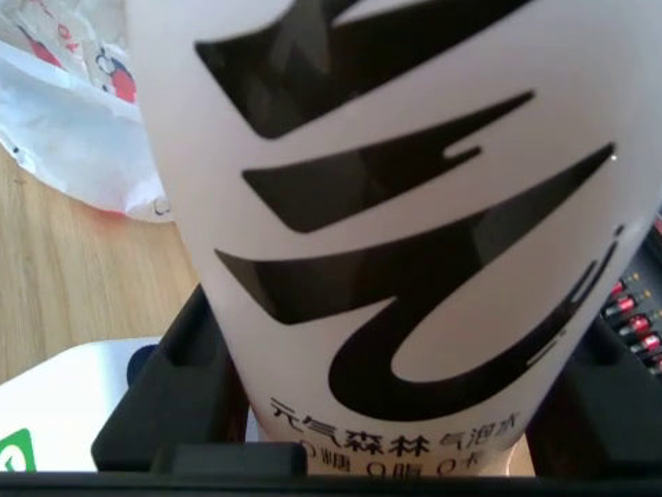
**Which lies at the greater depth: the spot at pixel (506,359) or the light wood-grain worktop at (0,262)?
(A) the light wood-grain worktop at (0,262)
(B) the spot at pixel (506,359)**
A

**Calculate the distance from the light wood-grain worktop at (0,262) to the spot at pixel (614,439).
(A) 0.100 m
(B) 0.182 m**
B

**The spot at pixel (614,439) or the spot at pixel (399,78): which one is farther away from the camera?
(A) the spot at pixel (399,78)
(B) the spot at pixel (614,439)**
B

